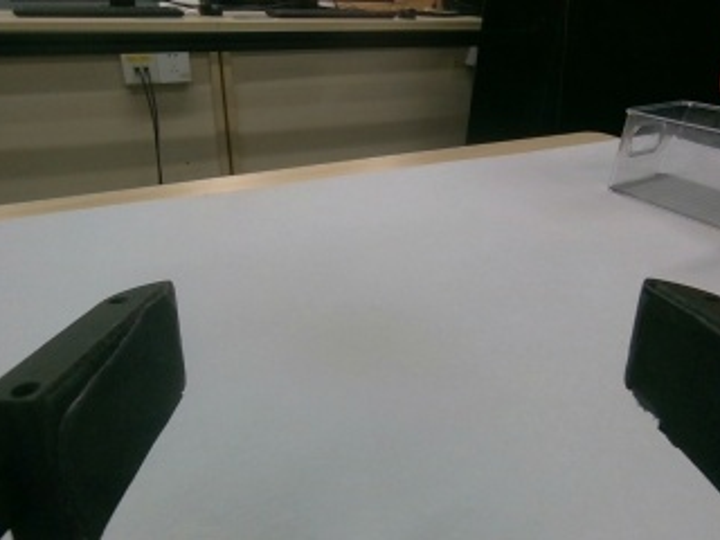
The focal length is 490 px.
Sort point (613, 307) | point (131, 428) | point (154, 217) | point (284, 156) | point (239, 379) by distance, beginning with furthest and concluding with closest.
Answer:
point (284, 156), point (154, 217), point (613, 307), point (239, 379), point (131, 428)

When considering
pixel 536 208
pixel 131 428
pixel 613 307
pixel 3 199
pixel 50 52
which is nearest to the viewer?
pixel 131 428

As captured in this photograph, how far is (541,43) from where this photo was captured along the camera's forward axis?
132.8 cm

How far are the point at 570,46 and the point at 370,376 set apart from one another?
1369mm

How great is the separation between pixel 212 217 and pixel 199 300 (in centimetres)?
11.5

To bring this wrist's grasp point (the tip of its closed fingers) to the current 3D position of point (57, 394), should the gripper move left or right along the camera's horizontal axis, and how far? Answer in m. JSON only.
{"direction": "left", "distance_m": 0.046}

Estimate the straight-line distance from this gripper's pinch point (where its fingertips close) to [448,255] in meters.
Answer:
0.226

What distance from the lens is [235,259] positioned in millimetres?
316

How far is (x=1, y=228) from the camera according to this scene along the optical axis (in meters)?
0.340

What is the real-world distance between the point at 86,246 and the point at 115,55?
111.1 cm

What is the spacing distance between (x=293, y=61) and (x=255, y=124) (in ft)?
0.717

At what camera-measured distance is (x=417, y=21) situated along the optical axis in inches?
60.01

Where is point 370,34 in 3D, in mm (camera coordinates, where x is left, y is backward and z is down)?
(-30, -1487, -720)

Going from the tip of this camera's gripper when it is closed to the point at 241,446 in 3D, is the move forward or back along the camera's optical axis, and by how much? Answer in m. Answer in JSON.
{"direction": "forward", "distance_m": 0.077}

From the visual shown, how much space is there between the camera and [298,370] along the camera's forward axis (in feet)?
0.749

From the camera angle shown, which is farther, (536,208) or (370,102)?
(370,102)

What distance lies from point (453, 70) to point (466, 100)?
138mm

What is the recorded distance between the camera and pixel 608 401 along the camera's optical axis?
21.8cm

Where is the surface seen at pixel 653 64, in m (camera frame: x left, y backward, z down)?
(-0.691, -1.146, -0.485)

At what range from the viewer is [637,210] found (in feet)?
1.359

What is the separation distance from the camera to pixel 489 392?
0.220 m

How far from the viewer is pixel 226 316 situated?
0.262 metres

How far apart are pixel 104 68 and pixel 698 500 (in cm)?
141.2

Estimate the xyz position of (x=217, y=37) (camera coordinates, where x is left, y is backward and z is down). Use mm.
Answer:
(385, -1298, -627)

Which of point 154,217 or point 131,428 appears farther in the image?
point 154,217

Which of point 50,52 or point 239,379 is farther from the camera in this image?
point 50,52

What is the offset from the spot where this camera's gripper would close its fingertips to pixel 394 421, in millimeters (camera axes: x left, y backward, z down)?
(-5, -91, 57)
